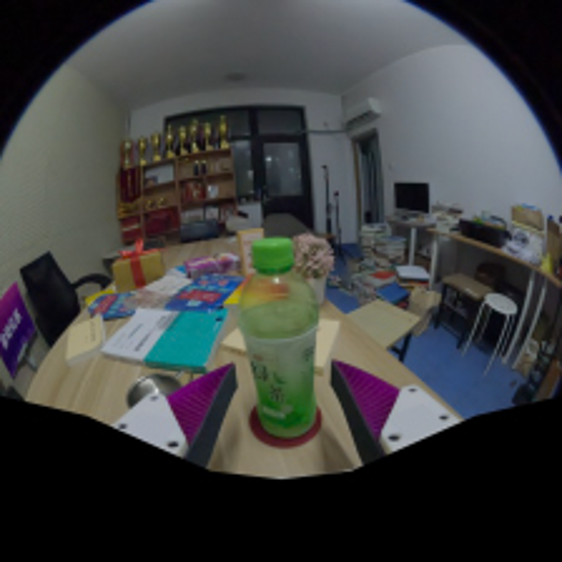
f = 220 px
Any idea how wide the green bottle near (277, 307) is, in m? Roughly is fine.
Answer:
~0.05 meters
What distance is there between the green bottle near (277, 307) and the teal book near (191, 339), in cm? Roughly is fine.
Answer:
~30 centimeters
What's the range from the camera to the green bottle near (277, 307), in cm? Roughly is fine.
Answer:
~14 centimeters
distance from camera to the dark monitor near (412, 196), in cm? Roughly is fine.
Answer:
~215 centimeters
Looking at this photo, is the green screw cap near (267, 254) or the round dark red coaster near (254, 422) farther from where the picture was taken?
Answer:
the round dark red coaster
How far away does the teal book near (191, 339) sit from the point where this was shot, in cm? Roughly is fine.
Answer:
~38 centimeters
